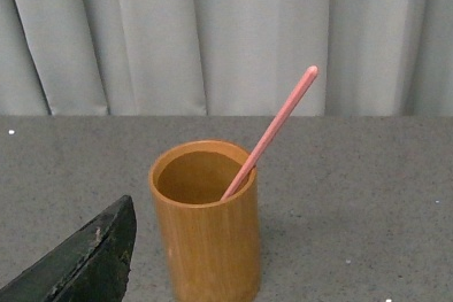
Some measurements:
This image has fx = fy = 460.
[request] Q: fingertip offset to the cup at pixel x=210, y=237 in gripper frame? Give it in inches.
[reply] left by 2.2in; down by 7.0in; forward by 6.4in
